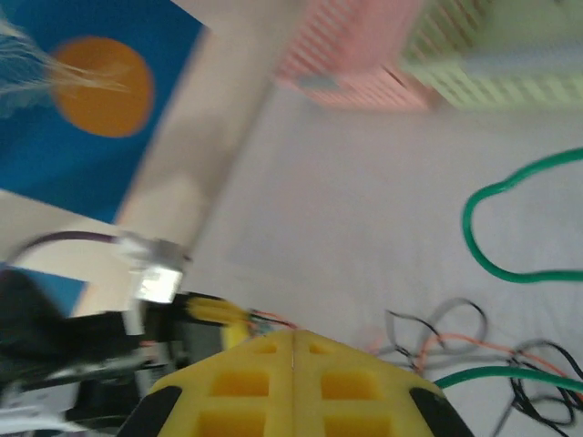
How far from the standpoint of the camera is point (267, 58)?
733mm

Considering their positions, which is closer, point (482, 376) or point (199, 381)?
point (199, 381)

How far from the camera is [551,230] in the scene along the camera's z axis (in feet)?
0.804

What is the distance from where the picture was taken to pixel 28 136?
575mm

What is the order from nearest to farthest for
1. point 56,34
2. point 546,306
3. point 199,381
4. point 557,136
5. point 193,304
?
1. point 199,381
2. point 546,306
3. point 557,136
4. point 193,304
5. point 56,34

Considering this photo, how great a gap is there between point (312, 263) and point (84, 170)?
1.525 feet

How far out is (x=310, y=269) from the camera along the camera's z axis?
0.418 metres

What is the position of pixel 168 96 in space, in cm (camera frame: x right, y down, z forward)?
(-22.5, -22.7, 66.0)

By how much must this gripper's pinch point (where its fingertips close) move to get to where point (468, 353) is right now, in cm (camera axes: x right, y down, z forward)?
(12.9, 6.5, 16.5)

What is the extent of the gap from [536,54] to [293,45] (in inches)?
12.69

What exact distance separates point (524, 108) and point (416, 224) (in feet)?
0.413

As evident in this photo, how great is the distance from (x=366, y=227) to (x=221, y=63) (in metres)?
0.491

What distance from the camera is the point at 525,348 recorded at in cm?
23.3

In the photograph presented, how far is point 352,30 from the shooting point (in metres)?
0.502

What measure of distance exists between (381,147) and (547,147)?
0.163 meters

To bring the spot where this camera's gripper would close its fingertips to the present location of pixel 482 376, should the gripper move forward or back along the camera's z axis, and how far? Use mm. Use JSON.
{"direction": "forward", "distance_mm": 152}

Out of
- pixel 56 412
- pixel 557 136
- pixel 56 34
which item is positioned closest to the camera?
pixel 557 136

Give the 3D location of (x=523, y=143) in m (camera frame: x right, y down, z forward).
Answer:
(0.184, -0.059, 0.280)

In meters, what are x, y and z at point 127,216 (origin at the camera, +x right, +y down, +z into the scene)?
(-0.313, -0.004, 0.690)

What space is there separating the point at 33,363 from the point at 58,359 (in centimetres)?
1.8

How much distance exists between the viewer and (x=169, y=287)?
0.967 feet

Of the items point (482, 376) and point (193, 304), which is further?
point (193, 304)

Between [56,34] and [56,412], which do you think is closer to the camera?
[56,412]

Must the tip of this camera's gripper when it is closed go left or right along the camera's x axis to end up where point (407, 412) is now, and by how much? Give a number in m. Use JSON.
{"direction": "right", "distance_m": 0.018}

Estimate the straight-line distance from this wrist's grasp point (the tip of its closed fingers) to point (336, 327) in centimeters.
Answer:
27.9

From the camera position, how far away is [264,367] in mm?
71

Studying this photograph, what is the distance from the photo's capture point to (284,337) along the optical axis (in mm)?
84
